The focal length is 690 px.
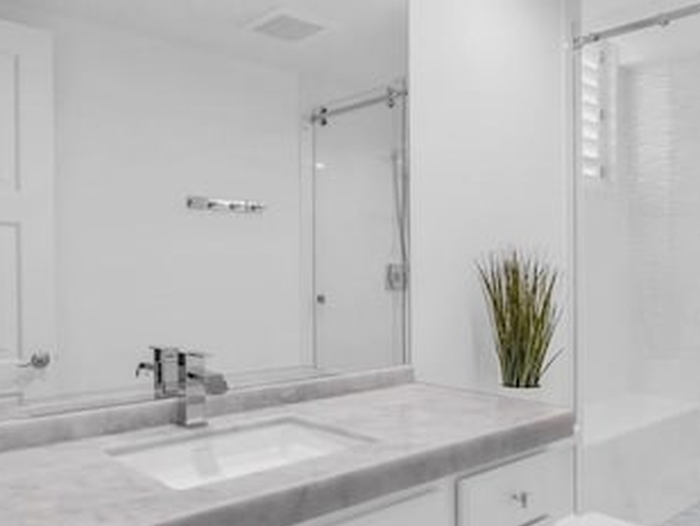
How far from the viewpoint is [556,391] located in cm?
239

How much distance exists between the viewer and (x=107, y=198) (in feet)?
4.89

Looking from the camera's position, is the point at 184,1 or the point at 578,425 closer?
the point at 184,1

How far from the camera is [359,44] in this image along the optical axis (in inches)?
75.4

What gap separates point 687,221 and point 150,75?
7.58ft

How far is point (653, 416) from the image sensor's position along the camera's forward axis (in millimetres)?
2837

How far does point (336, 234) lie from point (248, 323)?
1.17 ft

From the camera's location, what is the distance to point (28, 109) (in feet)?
4.59

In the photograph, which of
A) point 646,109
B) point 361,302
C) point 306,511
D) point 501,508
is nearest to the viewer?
point 306,511

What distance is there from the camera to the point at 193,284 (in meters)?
1.60

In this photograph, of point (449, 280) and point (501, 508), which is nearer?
point (501, 508)

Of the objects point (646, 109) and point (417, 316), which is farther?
point (646, 109)

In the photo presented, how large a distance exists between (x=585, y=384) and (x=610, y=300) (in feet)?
1.41

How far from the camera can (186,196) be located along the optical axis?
5.25ft

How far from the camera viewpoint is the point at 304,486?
3.33 ft

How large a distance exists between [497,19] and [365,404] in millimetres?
1349

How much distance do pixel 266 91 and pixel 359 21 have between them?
1.27 ft

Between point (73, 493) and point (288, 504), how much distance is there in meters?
0.31

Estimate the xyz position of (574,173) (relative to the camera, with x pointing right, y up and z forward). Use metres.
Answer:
(0.85, 0.34, 2.54)

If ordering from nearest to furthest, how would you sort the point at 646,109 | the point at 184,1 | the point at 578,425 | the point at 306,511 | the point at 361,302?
the point at 306,511 < the point at 184,1 < the point at 361,302 < the point at 578,425 < the point at 646,109

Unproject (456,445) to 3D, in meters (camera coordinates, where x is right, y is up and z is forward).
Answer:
(0.20, -0.33, 1.24)

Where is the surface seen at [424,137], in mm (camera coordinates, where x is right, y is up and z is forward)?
(227, 366, 2025)

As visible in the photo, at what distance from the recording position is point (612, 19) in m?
2.69
